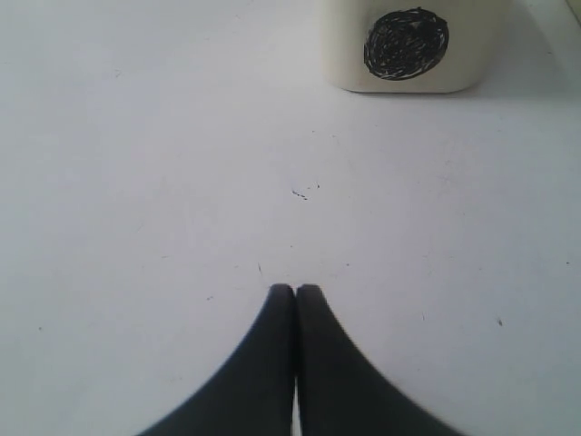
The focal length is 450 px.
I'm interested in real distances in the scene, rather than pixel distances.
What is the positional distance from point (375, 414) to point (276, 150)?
0.993 feet

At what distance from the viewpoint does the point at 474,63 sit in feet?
1.233

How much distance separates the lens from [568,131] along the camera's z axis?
1.202 ft

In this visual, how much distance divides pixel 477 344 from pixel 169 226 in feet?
0.656

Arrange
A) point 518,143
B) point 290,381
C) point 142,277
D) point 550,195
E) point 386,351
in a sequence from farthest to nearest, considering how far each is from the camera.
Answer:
point 518,143 → point 550,195 → point 142,277 → point 386,351 → point 290,381

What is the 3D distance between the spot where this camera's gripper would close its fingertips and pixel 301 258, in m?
0.162

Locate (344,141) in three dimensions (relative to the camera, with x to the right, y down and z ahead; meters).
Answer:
(0.045, -0.046, 0.363)

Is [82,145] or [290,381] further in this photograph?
[82,145]

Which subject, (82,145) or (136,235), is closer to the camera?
(136,235)

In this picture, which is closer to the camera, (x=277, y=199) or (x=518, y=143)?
(x=277, y=199)

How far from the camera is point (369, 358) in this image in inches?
9.20

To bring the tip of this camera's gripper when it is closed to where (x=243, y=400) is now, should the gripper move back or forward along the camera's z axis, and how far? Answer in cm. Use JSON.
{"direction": "back", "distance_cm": 5.2}

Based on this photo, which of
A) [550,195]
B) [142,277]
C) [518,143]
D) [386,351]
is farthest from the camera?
[518,143]

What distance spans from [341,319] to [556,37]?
0.413 meters

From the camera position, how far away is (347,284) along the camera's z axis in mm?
266

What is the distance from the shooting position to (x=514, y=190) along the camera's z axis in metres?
0.321

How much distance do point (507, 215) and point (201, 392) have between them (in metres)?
0.284

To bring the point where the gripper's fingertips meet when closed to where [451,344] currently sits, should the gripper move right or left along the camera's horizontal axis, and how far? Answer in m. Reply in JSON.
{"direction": "right", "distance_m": 0.084}

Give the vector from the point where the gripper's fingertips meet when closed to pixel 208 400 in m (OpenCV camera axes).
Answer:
(-0.014, -0.001, -0.052)

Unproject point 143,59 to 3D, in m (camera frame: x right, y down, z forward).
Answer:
(-0.149, -0.142, 0.462)

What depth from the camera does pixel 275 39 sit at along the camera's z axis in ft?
1.588

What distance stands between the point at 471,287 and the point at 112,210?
9.47 inches

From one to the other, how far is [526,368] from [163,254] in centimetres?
21.4

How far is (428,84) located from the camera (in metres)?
0.390

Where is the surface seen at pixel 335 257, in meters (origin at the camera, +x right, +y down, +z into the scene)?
(0.029, 0.038, 0.281)

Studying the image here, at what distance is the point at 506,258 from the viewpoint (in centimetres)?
27.9

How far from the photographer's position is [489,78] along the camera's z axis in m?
0.420
